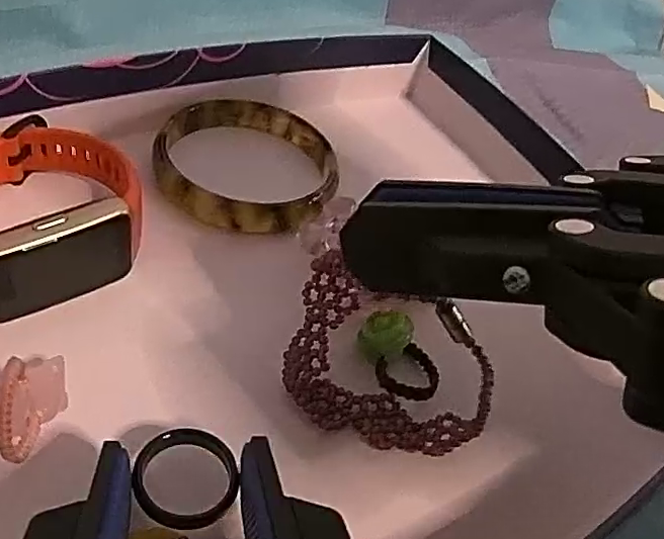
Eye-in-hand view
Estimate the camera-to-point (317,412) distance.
roughly 14.9 cm
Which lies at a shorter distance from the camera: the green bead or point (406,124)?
the green bead
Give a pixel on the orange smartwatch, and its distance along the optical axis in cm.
(25,235), 13.2 cm
